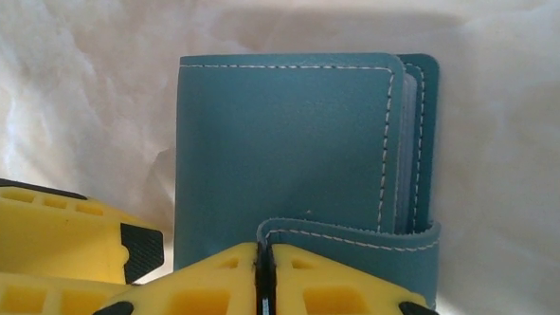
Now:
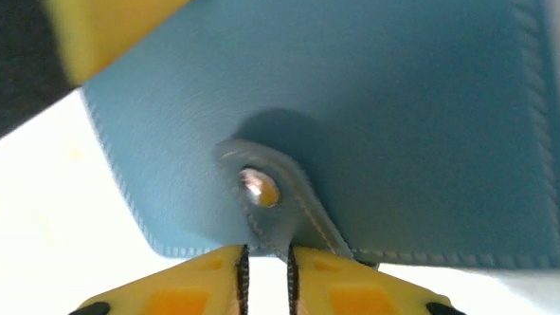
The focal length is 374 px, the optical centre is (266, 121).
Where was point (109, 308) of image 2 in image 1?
on the gripper
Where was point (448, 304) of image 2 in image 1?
on the gripper
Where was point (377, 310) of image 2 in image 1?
on the gripper
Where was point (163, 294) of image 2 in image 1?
on the gripper
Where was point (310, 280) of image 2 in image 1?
on the gripper
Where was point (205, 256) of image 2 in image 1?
on the gripper
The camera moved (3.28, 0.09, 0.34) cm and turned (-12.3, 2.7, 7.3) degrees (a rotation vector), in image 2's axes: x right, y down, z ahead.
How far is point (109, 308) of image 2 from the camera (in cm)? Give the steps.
In image 1: it moves with the camera, so can't triangulate
Depth by eye: about 6.2 cm
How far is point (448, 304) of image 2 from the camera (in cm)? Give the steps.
In image 1: it moves with the camera, so can't triangulate
Depth by eye: about 6.3 cm
